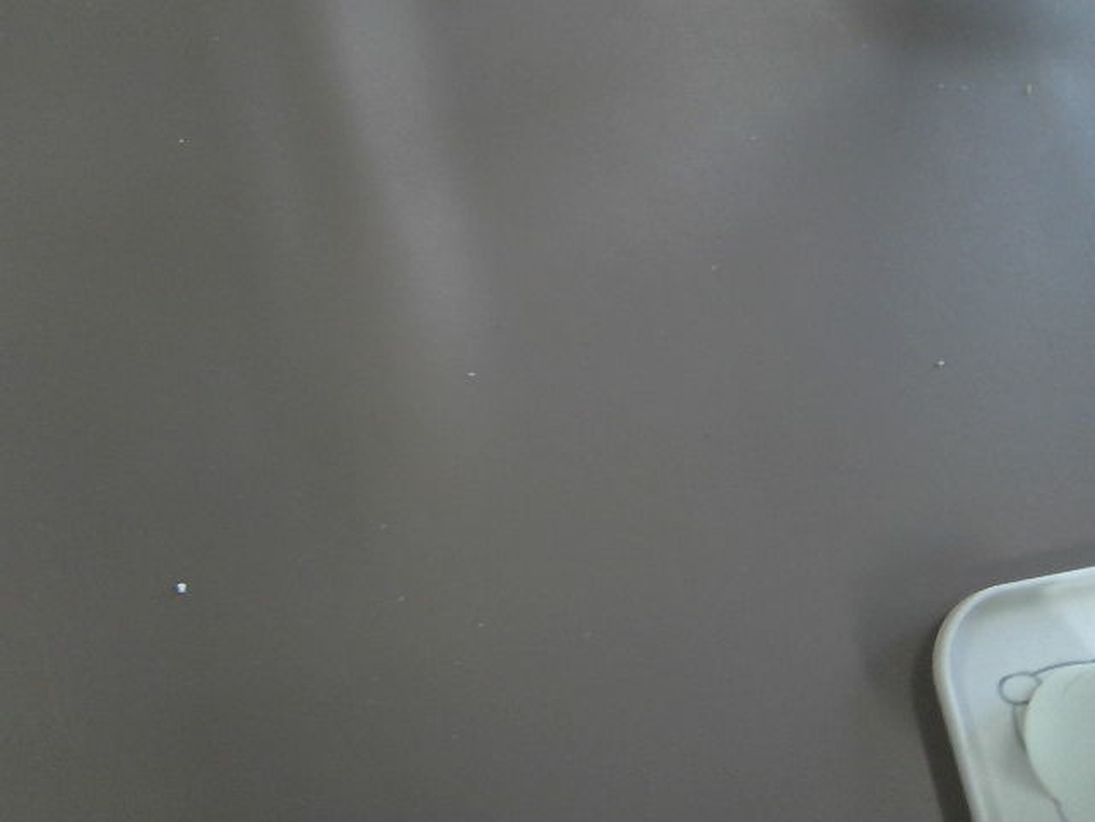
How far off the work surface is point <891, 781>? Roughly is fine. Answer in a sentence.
It's 0.00 metres up.
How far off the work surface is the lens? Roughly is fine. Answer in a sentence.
The camera is at 0.31 metres.
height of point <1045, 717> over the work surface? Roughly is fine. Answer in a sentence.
Its height is 0.02 metres.
